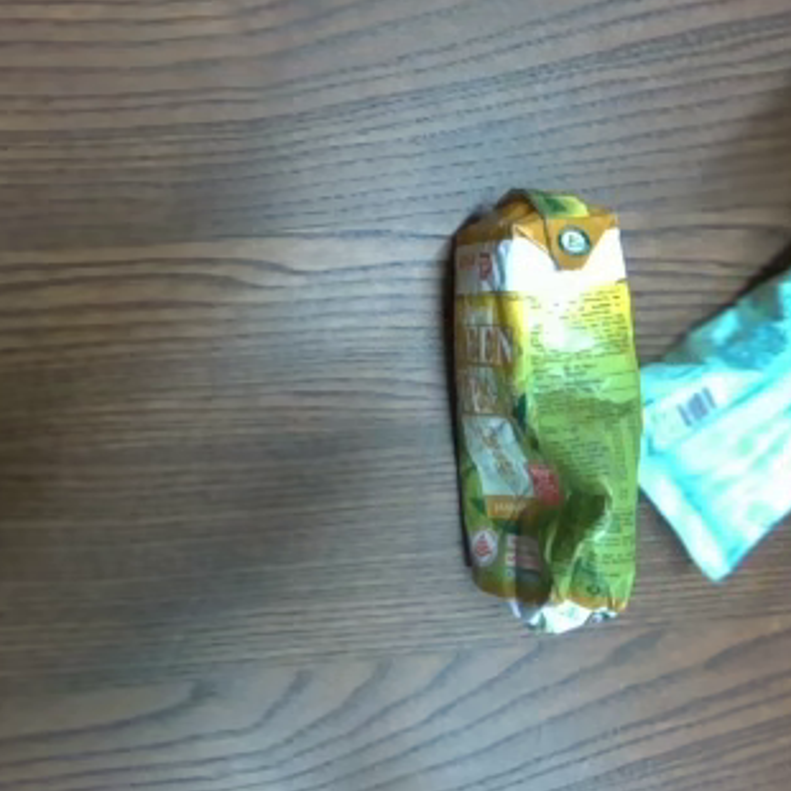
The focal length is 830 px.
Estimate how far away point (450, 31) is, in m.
0.291
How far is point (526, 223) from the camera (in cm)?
25.4
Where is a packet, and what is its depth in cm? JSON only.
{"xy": [547, 389], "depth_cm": 25.9}
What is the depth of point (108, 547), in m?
0.298
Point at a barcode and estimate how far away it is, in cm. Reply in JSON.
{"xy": [695, 406], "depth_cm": 29.7}
